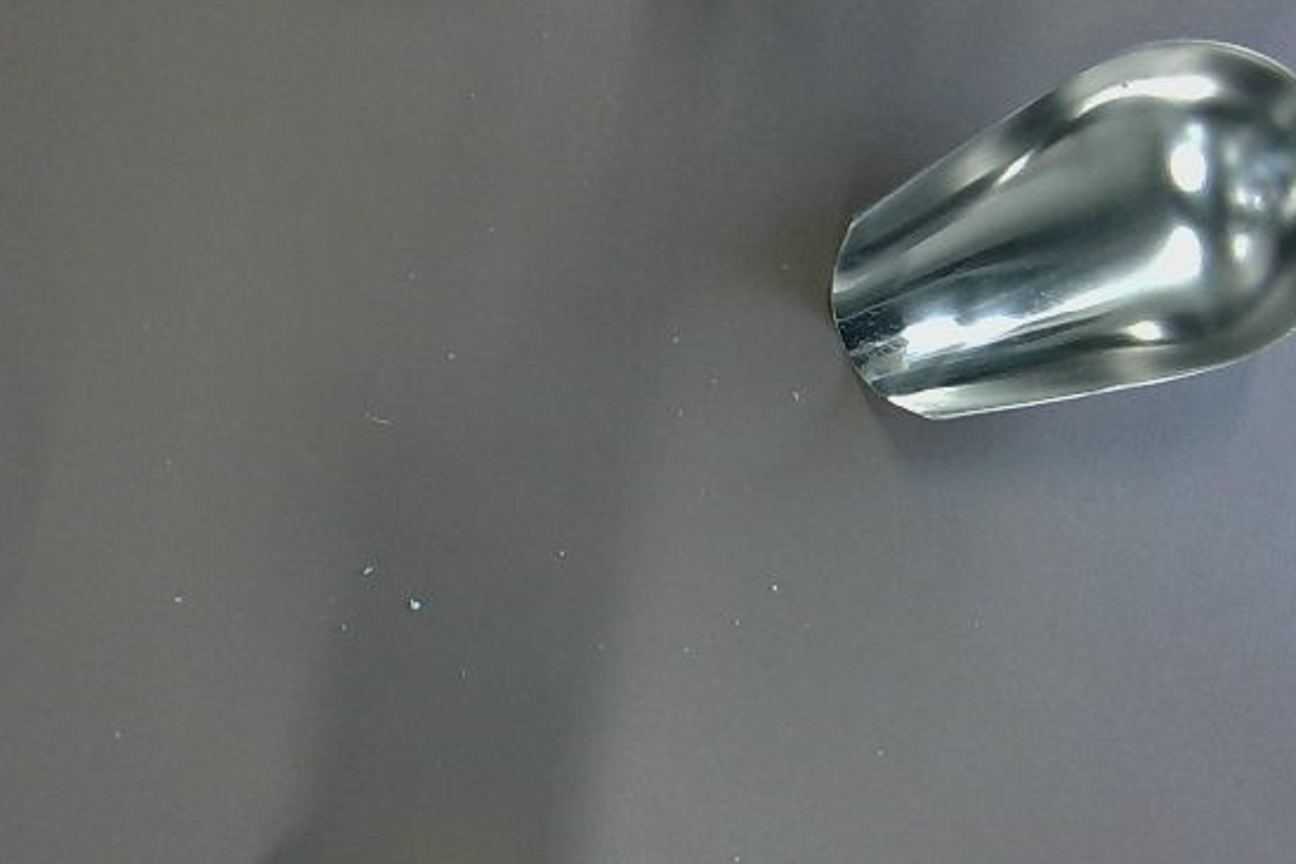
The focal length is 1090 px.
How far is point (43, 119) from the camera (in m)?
0.38
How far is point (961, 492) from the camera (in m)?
0.35
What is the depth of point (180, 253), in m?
0.37
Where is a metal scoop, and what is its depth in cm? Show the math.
Pixel: (1148, 223)
Edge pixels: (1075, 78), (1151, 381)
Span in the image = sqrt((1151 - 1075)^2 + (381 - 78)^2) = 312 px
Real span ≈ 9.3 cm
Depth = focal length * real span / span in the image = 1090 * 9.3 / 312 = 32.5 cm
